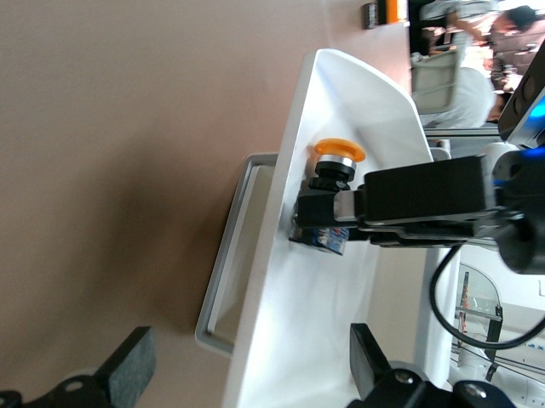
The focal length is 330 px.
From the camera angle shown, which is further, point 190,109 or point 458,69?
point 458,69

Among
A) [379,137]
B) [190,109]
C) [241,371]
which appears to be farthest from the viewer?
[190,109]

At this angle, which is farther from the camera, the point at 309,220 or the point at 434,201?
the point at 309,220

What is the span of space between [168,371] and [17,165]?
298mm

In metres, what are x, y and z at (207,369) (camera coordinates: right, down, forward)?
(-0.100, 0.238, 0.482)

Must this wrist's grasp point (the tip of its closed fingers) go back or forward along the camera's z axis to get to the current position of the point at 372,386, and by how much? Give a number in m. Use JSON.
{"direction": "back", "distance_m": 0.051}

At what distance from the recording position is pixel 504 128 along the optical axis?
28.7 cm

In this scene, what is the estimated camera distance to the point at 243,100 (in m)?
0.499

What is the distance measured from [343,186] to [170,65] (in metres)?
0.265

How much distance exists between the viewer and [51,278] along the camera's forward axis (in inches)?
11.61

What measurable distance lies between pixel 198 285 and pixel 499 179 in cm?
37.5

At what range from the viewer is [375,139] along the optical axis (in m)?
0.324

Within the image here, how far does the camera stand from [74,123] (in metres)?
0.300

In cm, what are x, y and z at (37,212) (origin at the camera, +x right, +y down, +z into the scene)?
(-20.4, 0.4, 28.1)

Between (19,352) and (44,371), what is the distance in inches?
1.29

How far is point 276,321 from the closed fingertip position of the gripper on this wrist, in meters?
0.073

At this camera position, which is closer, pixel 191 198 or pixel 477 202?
pixel 477 202

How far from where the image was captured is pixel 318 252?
0.278 metres

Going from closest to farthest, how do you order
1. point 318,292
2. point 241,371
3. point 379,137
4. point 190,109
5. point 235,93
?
point 241,371
point 318,292
point 379,137
point 190,109
point 235,93

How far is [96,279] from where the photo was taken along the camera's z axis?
330 millimetres

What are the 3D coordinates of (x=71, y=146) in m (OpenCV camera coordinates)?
(-0.187, -0.056, 0.300)

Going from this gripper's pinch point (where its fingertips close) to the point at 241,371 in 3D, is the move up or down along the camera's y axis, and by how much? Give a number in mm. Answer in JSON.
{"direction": "down", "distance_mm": 32}

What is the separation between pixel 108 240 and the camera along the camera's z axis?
1.107ft

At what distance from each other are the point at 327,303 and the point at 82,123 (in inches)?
11.08

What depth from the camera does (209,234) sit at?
0.463 m

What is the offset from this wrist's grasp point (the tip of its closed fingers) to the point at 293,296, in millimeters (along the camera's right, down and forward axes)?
(24, 5, 86)

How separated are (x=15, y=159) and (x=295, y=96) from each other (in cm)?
23.0
